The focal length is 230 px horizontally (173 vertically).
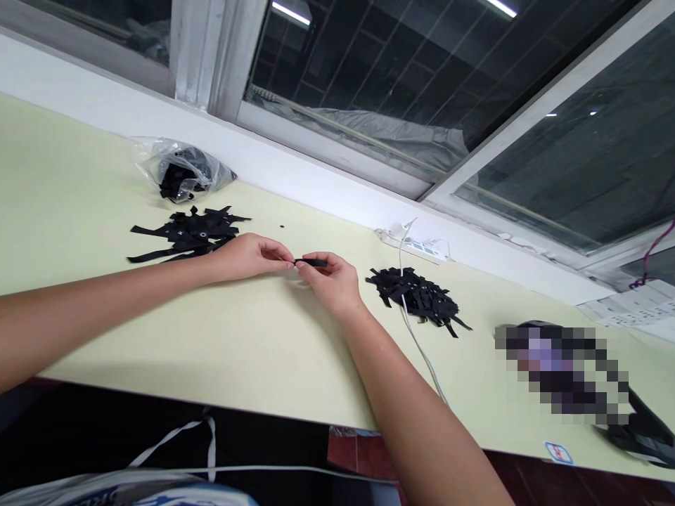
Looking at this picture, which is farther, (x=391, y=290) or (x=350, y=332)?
(x=391, y=290)

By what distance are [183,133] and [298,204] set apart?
1.213ft

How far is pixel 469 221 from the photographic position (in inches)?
31.71

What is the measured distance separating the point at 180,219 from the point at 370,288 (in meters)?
0.393

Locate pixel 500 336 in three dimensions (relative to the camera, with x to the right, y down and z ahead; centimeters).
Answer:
(34.8, 23.8, 53.1)

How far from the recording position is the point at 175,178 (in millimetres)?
432

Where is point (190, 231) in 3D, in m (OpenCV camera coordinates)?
(-0.242, -0.046, 0.346)

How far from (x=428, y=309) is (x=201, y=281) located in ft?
1.395

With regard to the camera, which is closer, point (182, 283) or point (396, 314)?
point (182, 283)

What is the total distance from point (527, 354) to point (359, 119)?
950 mm

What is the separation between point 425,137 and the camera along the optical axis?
0.780 m

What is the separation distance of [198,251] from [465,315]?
1.935ft

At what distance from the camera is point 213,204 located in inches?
17.76

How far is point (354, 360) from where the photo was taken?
0.286 metres

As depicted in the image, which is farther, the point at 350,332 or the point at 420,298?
the point at 420,298

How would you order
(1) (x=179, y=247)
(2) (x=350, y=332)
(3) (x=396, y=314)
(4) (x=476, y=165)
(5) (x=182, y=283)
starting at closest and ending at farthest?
1. (5) (x=182, y=283)
2. (2) (x=350, y=332)
3. (1) (x=179, y=247)
4. (3) (x=396, y=314)
5. (4) (x=476, y=165)

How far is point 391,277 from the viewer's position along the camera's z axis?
507 mm

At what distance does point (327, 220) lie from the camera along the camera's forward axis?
67.3 centimetres

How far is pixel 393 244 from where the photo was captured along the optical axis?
0.694 m

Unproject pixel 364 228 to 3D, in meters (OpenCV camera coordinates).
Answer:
(0.081, -0.104, 0.722)

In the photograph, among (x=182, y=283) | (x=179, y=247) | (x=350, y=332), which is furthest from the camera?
(x=179, y=247)

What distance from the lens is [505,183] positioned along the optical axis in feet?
4.645

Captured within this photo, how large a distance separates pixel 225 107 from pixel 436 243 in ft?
2.623
